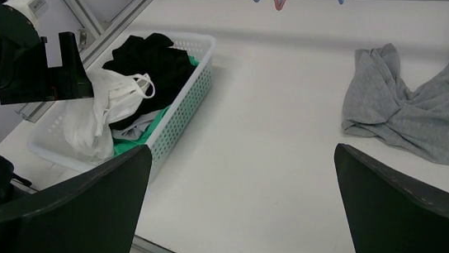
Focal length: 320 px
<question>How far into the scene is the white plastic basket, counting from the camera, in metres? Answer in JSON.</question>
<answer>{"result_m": 0.605}</answer>
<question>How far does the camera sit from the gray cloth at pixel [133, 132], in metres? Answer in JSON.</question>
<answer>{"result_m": 0.593}</answer>
